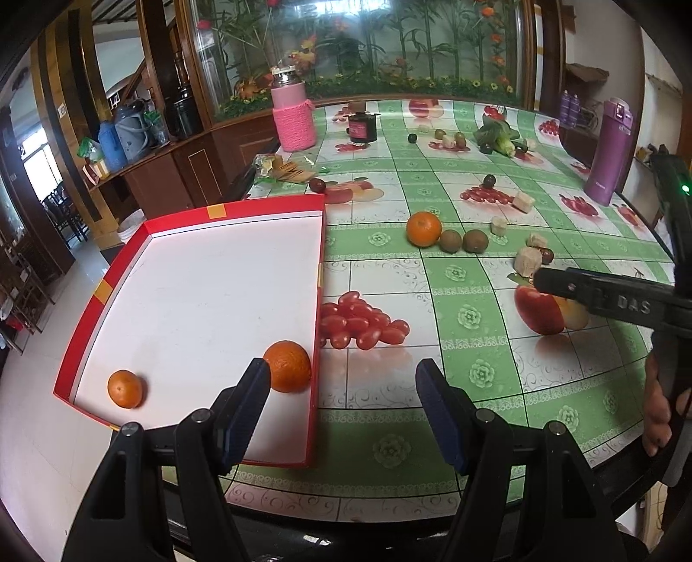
- Which is closest to the camera between the spot at [211, 103] and the spot at [185, 323]?
- the spot at [185, 323]
- Which is the more faraway one, the spot at [396, 148] or the spot at [480, 91]?
- the spot at [480, 91]
- How far away from the viewer does the spot at [485, 218] sit? Answer in meters.
- approx. 0.279 meters
- Can you measure the spot at [185, 323] to the spot at [250, 505]? Answer in meters.
- approx. 0.159 meters
